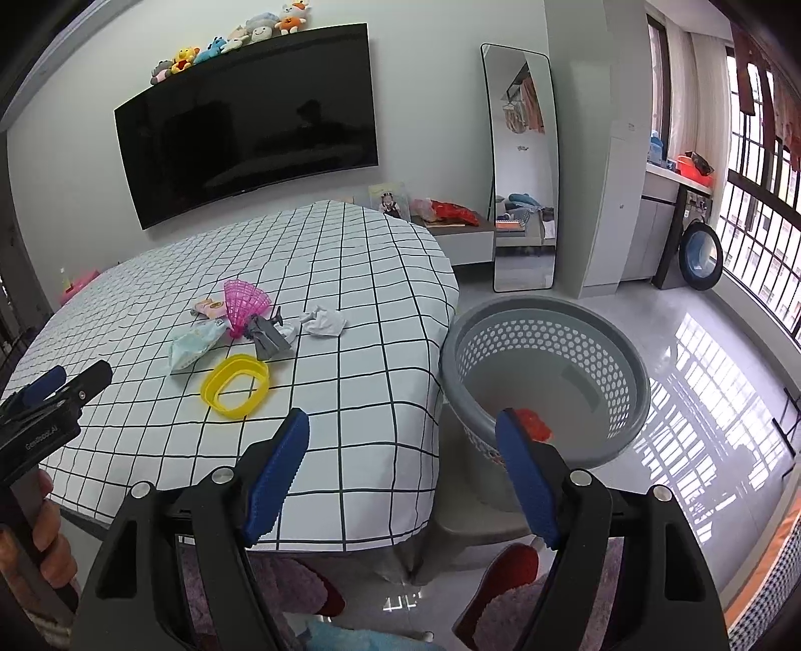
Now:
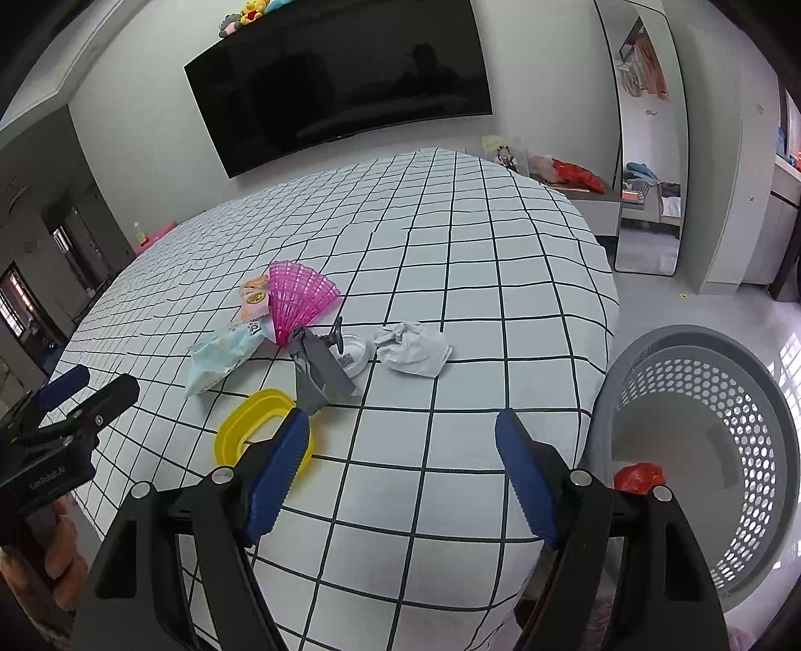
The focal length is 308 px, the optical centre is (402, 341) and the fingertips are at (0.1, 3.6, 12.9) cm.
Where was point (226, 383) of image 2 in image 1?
[196, 365]
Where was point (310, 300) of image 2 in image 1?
[253, 305]
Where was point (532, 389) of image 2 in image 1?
[396, 333]
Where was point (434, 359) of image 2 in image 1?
[336, 325]
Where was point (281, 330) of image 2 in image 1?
[235, 325]
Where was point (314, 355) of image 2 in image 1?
[265, 329]
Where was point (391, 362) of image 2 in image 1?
[311, 328]
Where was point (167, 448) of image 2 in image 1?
[151, 419]
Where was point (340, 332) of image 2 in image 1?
[280, 315]
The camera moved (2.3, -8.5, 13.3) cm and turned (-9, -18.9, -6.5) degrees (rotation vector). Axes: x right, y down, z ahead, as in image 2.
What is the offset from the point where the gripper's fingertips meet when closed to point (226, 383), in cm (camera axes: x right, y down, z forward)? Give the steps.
In image 1: (196, 365)
Lens distortion: too large to triangulate
Depth: about 24.4 cm
Right of the camera: about -15.9 cm
Down from the camera: about 3.8 cm
Offset = (right, down, depth) - fingertips = (-15.9, 3.8, 24.4) - (0.1, 3.6, 12.9) = (-16.0, 0.2, 11.5) cm
If I closed now, would that point be between the fingertips? no
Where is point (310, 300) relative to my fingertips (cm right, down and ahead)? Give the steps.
In image 1: (253, 305)
Lens distortion: too large to triangulate
Depth: about 25.8 cm
Right of the camera: about -8.0 cm
Down from the camera: about -3.6 cm
Offset = (right, down, depth) - fingertips = (-8.0, -3.6, 25.8) - (0.1, 3.6, 12.9) = (-8.1, -7.2, 12.9) cm
If I closed now, would that point be between the fingertips? no
